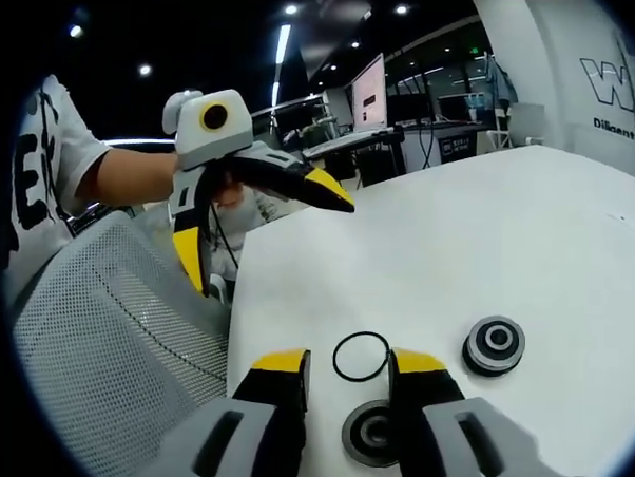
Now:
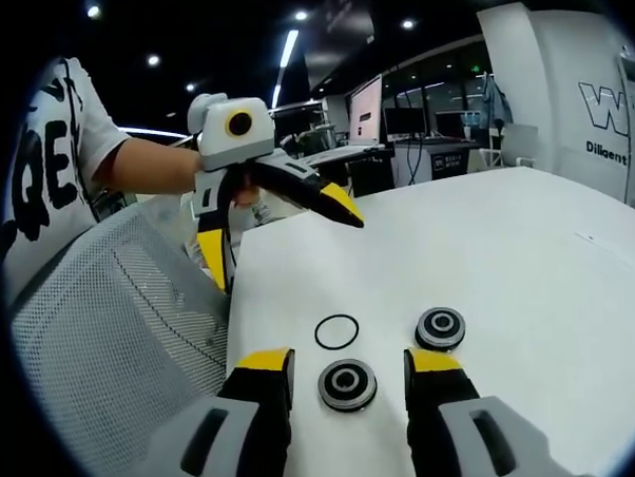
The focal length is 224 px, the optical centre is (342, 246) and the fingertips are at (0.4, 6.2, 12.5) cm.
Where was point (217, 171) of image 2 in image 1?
[195, 169]
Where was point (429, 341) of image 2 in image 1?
[480, 362]
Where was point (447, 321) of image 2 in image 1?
[505, 336]
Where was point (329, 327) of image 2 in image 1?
[351, 348]
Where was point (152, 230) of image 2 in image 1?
[133, 241]
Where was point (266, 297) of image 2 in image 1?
[269, 299]
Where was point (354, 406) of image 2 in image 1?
[385, 465]
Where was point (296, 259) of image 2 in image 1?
[303, 257]
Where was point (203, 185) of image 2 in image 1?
[180, 184]
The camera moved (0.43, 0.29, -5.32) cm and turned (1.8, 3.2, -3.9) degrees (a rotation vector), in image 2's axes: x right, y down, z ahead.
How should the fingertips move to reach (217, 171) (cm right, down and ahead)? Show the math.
Match in image 1: (195, 169)
Lens distortion: too large to triangulate
Depth ≈ 18.2 cm
Right of the camera ≈ -11.9 cm
Down from the camera ≈ -7.2 cm
Offset = (right, down, depth) - fingertips = (-11.9, -7.2, 18.2) - (0.4, 6.2, 12.5) = (-12.3, -13.4, 5.7) cm
If I closed now, would that point be between the fingertips? no
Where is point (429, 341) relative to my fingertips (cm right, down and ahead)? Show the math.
Match in image 1: (480, 362)
Lens distortion: too large to triangulate
Depth ≈ 15.6 cm
Right of the camera ≈ 6.9 cm
Down from the camera ≈ 7.5 cm
Offset = (right, down, depth) - fingertips = (6.9, 7.5, 15.6) - (0.4, 6.2, 12.5) = (6.5, 1.3, 3.1) cm
If I closed now, would that point be between the fingertips? no
